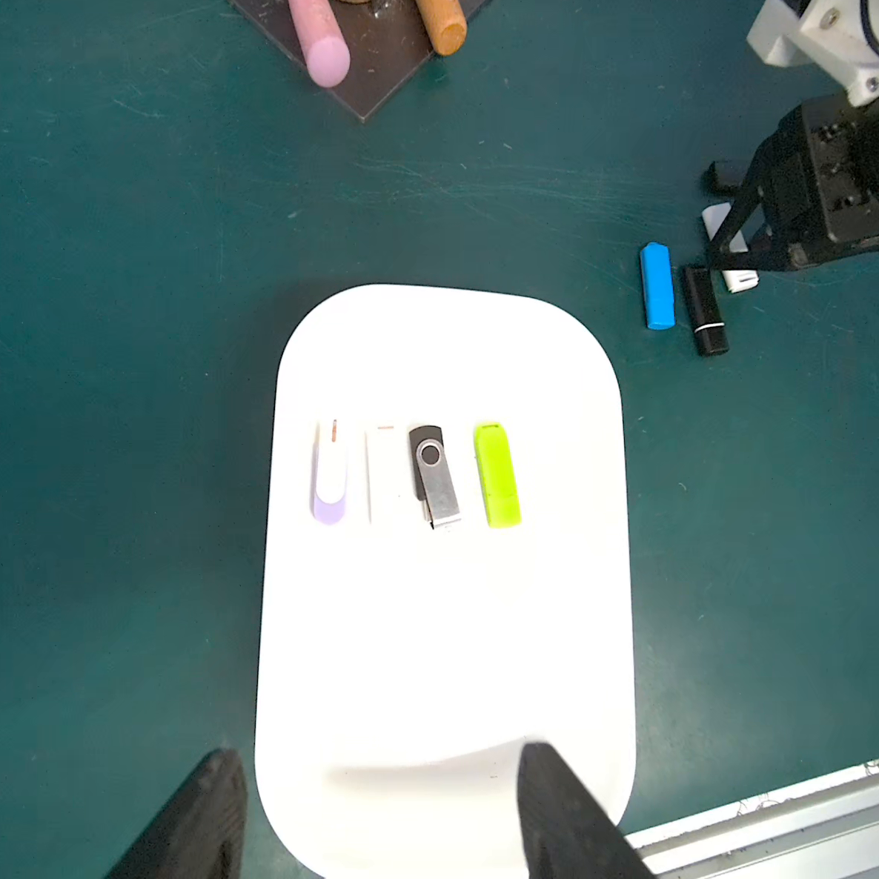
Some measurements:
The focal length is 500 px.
How much does the wrist need to advance for the fingertips to be even with the storage box @ [450, 684]?
(A) 24.0cm
(B) 12.8cm
-> B
Relative to the gripper, how far over to the left or right is the storage box @ [450, 684]?
(A) left: 3.5cm
(B) right: 3.5cm
-> B
